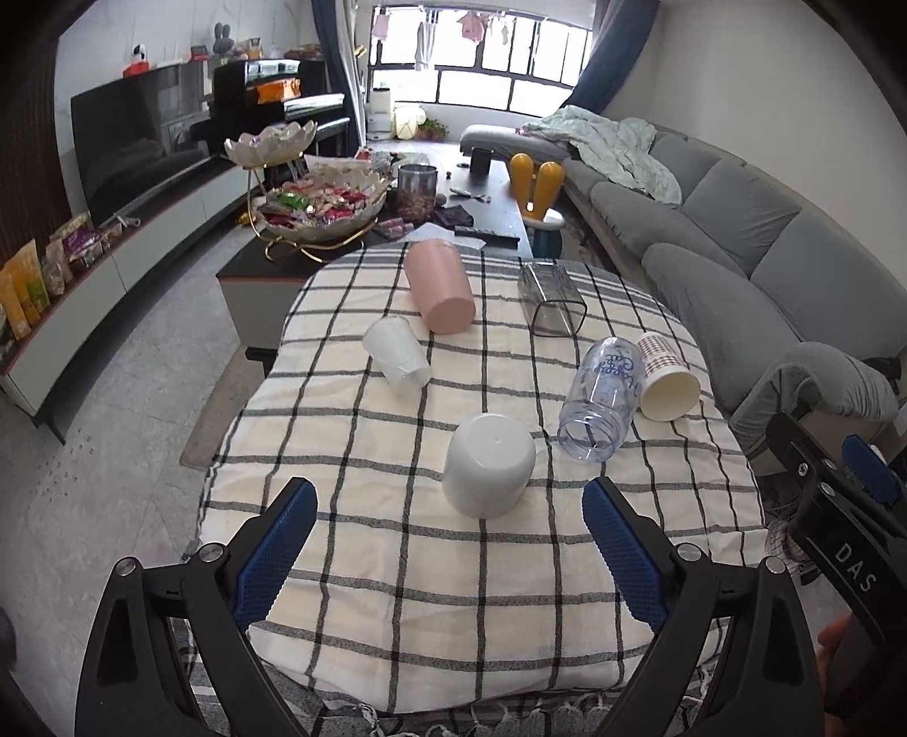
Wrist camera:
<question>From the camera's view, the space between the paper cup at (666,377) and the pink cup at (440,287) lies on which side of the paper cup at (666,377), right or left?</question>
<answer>left</answer>
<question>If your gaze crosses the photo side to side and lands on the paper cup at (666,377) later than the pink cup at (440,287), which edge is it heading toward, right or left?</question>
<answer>right</answer>
